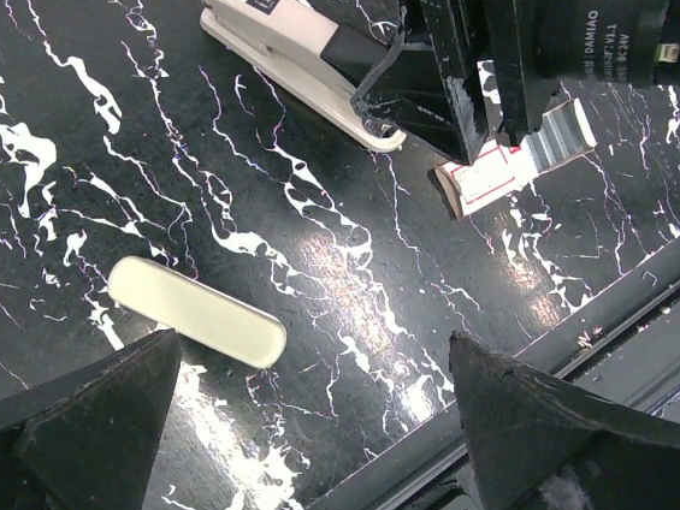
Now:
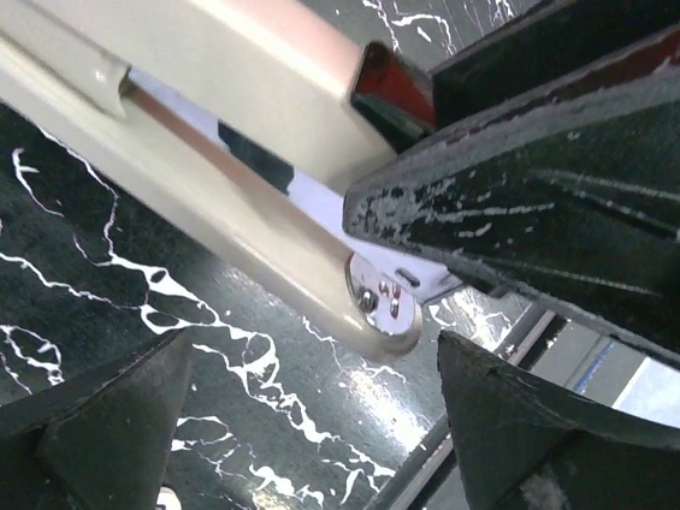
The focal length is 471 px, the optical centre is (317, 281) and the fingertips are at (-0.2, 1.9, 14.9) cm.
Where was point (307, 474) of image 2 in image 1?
[383, 359]
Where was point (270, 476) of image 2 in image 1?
[352, 347]
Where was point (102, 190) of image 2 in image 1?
[278, 106]
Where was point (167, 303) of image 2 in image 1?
[302, 186]
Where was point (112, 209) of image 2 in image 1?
[281, 118]
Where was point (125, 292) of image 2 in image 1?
[278, 171]
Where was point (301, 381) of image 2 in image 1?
[387, 276]
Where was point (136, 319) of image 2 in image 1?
[281, 190]
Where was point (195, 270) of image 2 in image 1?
[324, 169]
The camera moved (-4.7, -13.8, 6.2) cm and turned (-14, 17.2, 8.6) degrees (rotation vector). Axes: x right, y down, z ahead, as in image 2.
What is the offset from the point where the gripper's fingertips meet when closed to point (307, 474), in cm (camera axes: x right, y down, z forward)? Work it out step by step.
Match in image 1: (383, 359)
Lens distortion: small
With the camera's turn undone = (383, 359) rotated by (14, -17.2, -8.6) degrees = (243, 243)
Shift in y = 243 - 474 = -231 px
Pixels from centre = 243 - 281 = -38 px
Depth = (focal length * move down - pixels from centre * move ahead) / shift = (471 * (-13.8) - (-38) * 6.2) / (-231) = (-6499.8 - (-235.6)) / (-231) = -6264.2 / (-231) = 27.1 cm
Right of the camera = (x - centre x) * depth / focal length = (307 - 317) * 27.1 / 471 = -0.6 cm
Down from the camera = (y - centre y) * depth / focal length = (474 - 281) * 27.1 / 471 = 11.1 cm
Offset = (right, down, depth) - fingertips = (-0.6, 11.1, 27.1) - (-0.2, 1.9, 14.9) = (-0.4, 9.2, 12.2) cm
If I closed now, would that point be between the fingertips? no
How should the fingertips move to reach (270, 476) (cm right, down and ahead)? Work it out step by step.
Match in image 1: (352, 347)
Lens distortion: small
With the camera's turn undone = (352, 347) rotated by (14, -17.2, -8.6) degrees = (210, 236)
Shift in y = 236 - 476 = -240 px
Pixels from centre = 236 - 281 = -45 px
Depth = (focal length * move down - pixels from centre * move ahead) / shift = (471 * (-13.8) - (-45) * 6.2) / (-240) = (-6499.8 - (-279)) / (-240) = -6220.8 / (-240) = 25.9 cm
Right of the camera: about -2.6 cm
Down from the camera: about 10.9 cm
Offset = (right, down, depth) - fingertips = (-2.6, 10.9, 25.9) - (-0.2, 1.9, 14.9) = (-2.4, 9.0, 11.0) cm
If I closed now, would that point be between the fingertips? no
